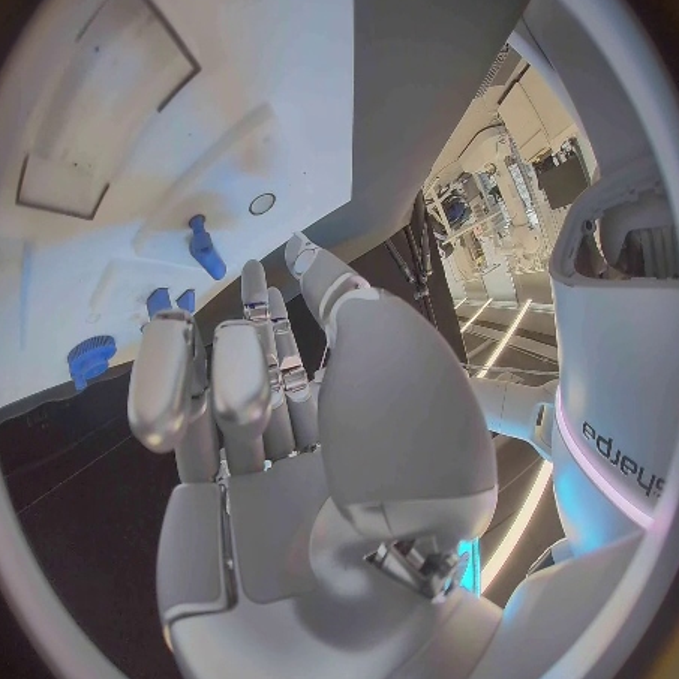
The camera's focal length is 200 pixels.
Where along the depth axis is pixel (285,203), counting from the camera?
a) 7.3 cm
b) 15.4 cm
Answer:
b) 15.4 cm
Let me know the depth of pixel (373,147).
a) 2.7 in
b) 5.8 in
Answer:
b) 5.8 in
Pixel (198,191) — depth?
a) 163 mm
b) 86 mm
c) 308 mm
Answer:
b) 86 mm
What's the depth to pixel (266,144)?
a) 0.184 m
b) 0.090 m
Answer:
b) 0.090 m
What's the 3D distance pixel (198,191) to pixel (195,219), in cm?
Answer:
1.8 cm
